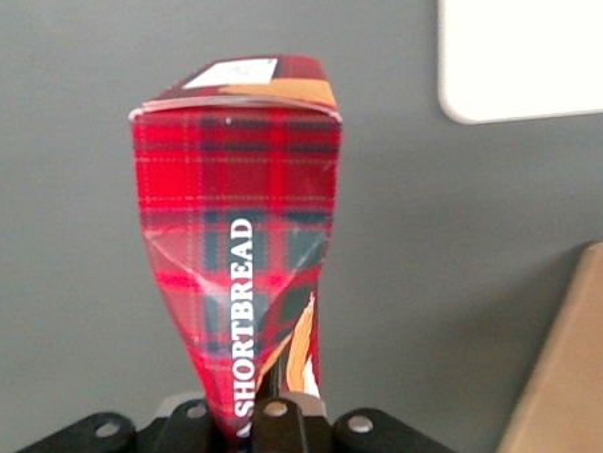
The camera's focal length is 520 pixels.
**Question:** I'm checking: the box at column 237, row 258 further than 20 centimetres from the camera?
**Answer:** no

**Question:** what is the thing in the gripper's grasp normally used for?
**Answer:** it's packaging that holds shortbread for storing and selling it.

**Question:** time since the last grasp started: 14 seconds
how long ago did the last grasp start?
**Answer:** the last grasp started 14 seconds ago.

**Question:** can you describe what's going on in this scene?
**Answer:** a black gripper at the bottom is holding a crumpled red tartan shortbread package over a plain grey surface. a white object with a rounded corner is partly visible at the top right, and a tan-brown object is at the lower right edge.

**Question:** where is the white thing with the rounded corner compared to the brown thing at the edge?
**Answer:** above the brown thing, on the right side

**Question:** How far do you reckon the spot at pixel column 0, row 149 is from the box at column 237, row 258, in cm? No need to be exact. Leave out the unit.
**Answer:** 50

